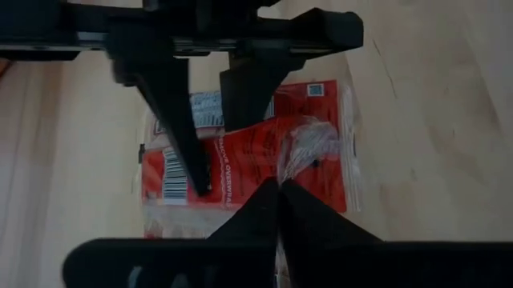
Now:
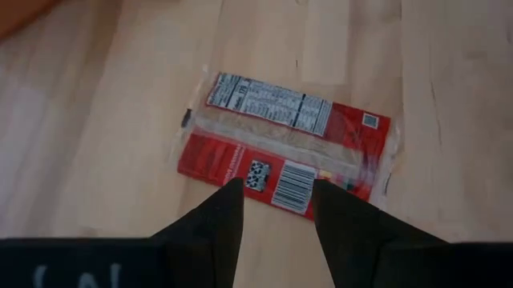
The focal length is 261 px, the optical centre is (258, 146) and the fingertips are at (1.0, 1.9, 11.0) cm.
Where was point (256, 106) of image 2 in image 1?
[202, 117]
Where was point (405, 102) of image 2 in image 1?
[348, 61]
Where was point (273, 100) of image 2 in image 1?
[216, 105]
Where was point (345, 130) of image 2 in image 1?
[294, 108]
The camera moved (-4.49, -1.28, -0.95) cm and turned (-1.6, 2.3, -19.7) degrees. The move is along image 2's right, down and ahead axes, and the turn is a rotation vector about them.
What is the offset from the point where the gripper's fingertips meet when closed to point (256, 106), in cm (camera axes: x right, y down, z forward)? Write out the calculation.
In image 1: (202, 117)
Lens distortion: small
With the camera's turn undone = (202, 117) rotated by (1.6, -2.3, 19.7) degrees = (205, 90)
Parallax in x = 205 - 256 = -51 px
Pixels from centre = 205 - 258 = -53 px
Depth = (focal length * move right - pixels from centre * move ahead) / parallax = (261 * (-4.49) - (-53) * (-0.95)) / (-51) = (-1171.89 - 50.35) / (-51) = -1222.24 / (-51) = 24.0 cm
Right of the camera = (x - centre x) * depth / focal length = (256 - 258) * 24.0 / 261 = -0.2 cm
Down from the camera = (y - centre y) * depth / focal length = (106 - 146) * 24.0 / 261 = -3.7 cm
Offset = (right, down, depth) - fingertips = (-0.2, -3.7, 24.0) - (1.0, 1.9, 11.0) = (-1.2, -5.6, 13.0) cm
Between the fingers? no
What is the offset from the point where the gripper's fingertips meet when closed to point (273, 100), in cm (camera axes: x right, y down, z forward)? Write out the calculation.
In image 1: (216, 105)
Lens distortion: small
With the camera's turn undone = (216, 105) rotated by (1.6, -2.3, 19.7) degrees = (223, 84)
Parallax in x = 223 - 273 = -50 px
Pixels from centre = 223 - 258 = -35 px
Depth = (focal length * move right - pixels from centre * move ahead) / parallax = (261 * (-4.49) - (-35) * (-0.95)) / (-50) = (-1171.89 - 33.25) / (-50) = -1205.14 / (-50) = 24.1 cm
Right of the camera = (x - centre x) * depth / focal length = (273 - 258) * 24.1 / 261 = 1.4 cm
Down from the camera = (y - centre y) * depth / focal length = (100 - 146) * 24.1 / 261 = -4.2 cm
Offset = (right, down, depth) - fingertips = (1.4, -4.2, 24.1) - (1.0, 1.9, 11.0) = (0.4, -6.1, 13.1) cm
Between the fingers? no
